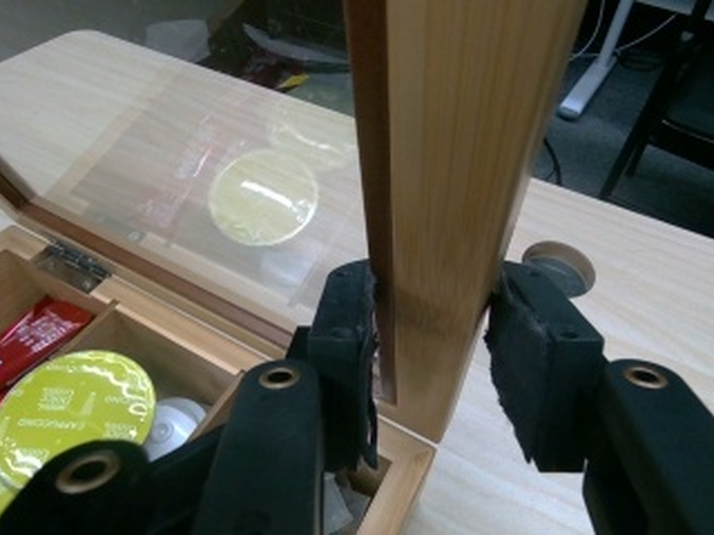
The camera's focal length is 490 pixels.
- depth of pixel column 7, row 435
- 7.0 inches
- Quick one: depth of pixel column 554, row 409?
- 2.9 inches
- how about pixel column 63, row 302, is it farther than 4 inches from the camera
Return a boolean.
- true
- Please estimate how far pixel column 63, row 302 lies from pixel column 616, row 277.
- 12.9 inches
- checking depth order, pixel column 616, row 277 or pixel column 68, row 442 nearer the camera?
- pixel column 68, row 442
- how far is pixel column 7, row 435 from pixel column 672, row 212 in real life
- 57.7 inches
